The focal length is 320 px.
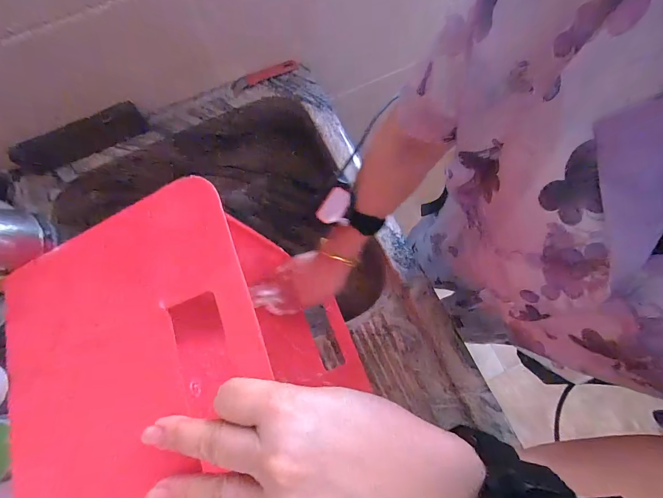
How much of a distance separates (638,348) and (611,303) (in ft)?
0.104

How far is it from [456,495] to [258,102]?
2.023 feet

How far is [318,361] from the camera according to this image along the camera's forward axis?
0.511m

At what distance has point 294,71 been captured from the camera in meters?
0.607

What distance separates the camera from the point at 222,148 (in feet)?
2.129

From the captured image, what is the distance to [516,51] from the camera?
20.4cm

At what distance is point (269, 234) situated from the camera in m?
0.819

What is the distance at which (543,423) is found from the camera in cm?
122.9

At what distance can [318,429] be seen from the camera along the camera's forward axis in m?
0.151

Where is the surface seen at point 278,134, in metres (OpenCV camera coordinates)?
(-0.108, -0.233, 0.656)

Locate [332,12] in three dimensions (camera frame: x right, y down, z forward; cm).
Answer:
(0.2, -42.8, 58.4)

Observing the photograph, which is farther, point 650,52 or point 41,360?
point 41,360

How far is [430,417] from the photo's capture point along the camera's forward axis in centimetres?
46.8

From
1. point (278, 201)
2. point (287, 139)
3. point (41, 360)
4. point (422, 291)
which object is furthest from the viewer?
point (278, 201)

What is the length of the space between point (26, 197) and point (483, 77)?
718mm

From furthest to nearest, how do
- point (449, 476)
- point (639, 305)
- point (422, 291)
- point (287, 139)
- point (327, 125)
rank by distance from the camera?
point (287, 139) > point (327, 125) > point (422, 291) > point (639, 305) > point (449, 476)

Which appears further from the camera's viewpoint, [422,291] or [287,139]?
[287,139]

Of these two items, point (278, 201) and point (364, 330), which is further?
point (278, 201)

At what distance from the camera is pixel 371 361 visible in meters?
0.503

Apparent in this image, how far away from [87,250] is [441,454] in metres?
0.257

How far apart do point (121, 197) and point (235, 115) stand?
0.272 m

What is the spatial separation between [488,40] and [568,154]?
0.292ft

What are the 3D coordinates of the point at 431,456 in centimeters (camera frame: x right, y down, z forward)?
(4.7, 9.8, 15.2)
